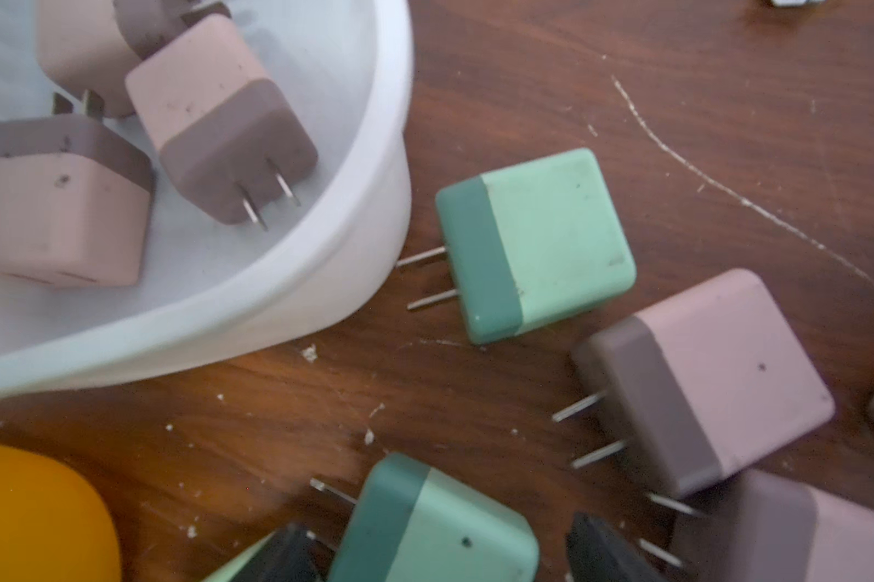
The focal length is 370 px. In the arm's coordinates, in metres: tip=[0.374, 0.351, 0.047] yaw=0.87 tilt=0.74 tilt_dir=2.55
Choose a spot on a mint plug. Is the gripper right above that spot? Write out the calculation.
Mint plug: at (449, 581)
Where the gripper would land: (430, 541)
Error right in the image ~ 0.006 m
Error up in the image ~ -0.008 m
Image right, in the arm's axes = (cos(yaw), sin(yaw)) = (cos(0.87), sin(0.87)) = (0.645, 0.764)
Image up, in the arm's axes = (-sin(yaw), cos(yaw)) = (-0.764, 0.645)
Move = error right * image right + error up * image up = 0.006 * (0.645, 0.764) + (-0.008) * (-0.764, 0.645) = (0.010, -0.001) m
Goal = tip + move = (0.374, 0.351) + (0.010, -0.001) = (0.384, 0.350) m
Length of the move = sqrt(0.010**2 + (-0.001)**2) = 0.010 m
Lined up (within 0.02 m)? 0.010 < 0.02, so yes
